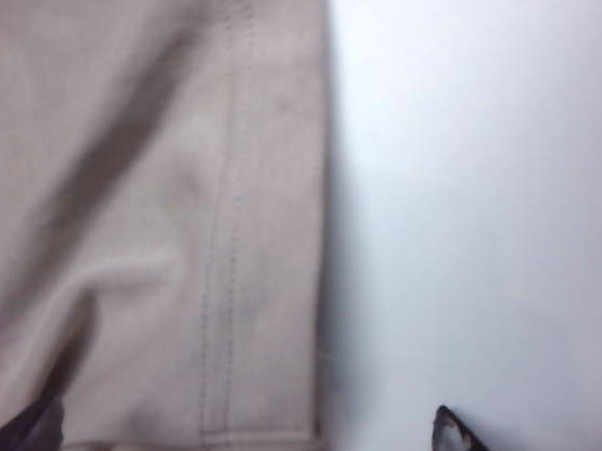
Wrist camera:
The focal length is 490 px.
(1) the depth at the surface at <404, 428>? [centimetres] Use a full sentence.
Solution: From where the picture was taken, the surface at <404, 428> is about 11 centimetres away.
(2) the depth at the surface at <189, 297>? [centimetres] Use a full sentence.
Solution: From where the picture was taken, the surface at <189, 297> is about 13 centimetres away.
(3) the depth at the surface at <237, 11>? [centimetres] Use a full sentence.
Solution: From where the picture was taken, the surface at <237, 11> is about 13 centimetres away.
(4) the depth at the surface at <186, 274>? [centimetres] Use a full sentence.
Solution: From where the picture was taken, the surface at <186, 274> is about 13 centimetres away.
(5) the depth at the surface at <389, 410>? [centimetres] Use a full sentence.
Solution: From where the picture was taken, the surface at <389, 410> is about 11 centimetres away.
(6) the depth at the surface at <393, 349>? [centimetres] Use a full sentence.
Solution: From where the picture was taken, the surface at <393, 349> is about 12 centimetres away.
